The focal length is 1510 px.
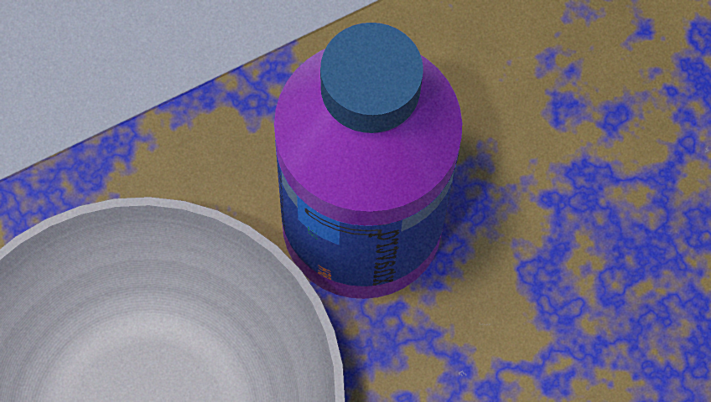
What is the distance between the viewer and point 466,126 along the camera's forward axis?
577mm

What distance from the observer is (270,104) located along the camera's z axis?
57.9cm

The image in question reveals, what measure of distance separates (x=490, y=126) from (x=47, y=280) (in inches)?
6.93

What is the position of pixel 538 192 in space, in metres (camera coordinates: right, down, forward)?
(0.069, -0.003, 0.567)

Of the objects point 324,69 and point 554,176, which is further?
point 554,176

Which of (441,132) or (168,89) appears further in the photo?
(168,89)

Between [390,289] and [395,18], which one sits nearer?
[390,289]

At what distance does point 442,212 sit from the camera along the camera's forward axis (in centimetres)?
51.0

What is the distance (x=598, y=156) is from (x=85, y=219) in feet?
0.64

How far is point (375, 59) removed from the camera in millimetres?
442

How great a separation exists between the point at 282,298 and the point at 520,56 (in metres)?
0.14

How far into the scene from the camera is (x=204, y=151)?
571 mm

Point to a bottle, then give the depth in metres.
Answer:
(365, 162), 0.456 metres

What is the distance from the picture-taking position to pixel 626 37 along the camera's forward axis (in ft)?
1.94

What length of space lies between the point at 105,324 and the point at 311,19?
1.01 metres

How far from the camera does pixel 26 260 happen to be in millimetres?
522

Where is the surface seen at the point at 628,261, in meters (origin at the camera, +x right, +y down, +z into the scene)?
(0.101, 0.022, 0.558)

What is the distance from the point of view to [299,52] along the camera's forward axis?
587 mm
